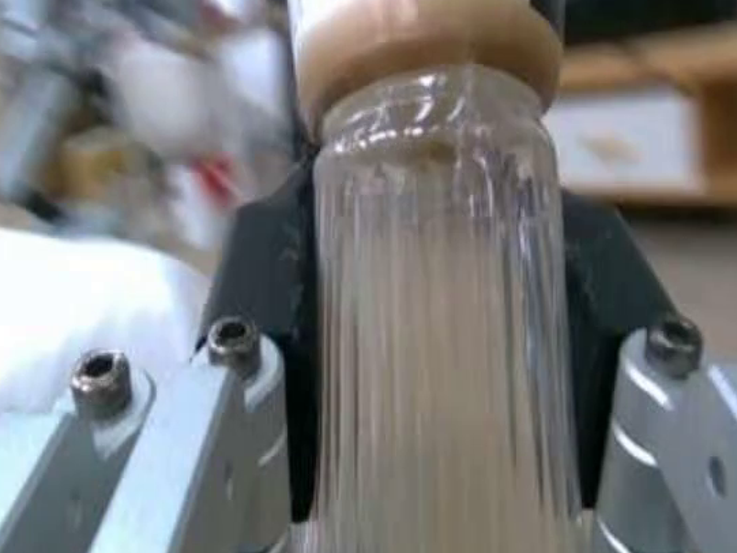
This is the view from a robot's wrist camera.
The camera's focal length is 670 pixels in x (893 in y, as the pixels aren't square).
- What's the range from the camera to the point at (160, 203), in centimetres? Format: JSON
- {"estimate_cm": 343.0}
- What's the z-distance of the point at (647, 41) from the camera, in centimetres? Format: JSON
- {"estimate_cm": 182.0}
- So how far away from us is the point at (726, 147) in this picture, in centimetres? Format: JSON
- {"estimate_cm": 167.8}
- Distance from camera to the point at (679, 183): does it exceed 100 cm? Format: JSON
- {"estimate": true}
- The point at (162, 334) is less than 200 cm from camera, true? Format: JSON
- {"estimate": true}
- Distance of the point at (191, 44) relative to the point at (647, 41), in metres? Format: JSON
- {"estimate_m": 2.024}
